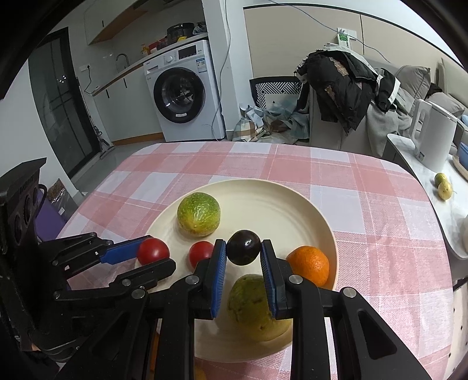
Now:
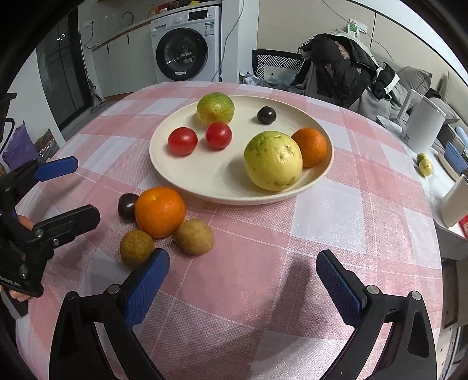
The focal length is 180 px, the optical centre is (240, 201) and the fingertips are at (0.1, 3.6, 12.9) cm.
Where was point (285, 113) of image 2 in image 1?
[283, 199]
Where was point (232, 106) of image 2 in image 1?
[216, 212]
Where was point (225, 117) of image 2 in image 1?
[209, 229]
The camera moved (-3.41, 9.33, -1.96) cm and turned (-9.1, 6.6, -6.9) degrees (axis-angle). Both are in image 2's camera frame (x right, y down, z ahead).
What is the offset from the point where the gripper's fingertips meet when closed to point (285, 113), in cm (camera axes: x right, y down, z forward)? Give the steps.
Match in image 1: (283, 199)
Lens distortion: too large to triangulate
Depth by eye ≈ 22.3 cm
Right of the camera ≈ 6.3 cm
Down from the camera ≈ -12.2 cm
From the fingertips = (right, down, depth) - fingertips = (6.3, -12.2, 22.3) - (0.1, 3.6, 12.9) = (6.2, -15.8, 9.4) cm
Between the fingers? no
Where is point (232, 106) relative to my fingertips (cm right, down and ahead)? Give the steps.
Match in image 1: (216, 212)
Lens distortion: too large to triangulate
Depth by eye ≈ 19.3 cm
Right of the camera ≈ -0.9 cm
Down from the camera ≈ -11.3 cm
From the fingertips = (right, down, depth) - fingertips = (-0.9, -11.3, 19.3) - (0.1, 3.6, 12.9) = (-1.0, -14.9, 6.4) cm
Between the fingers? no
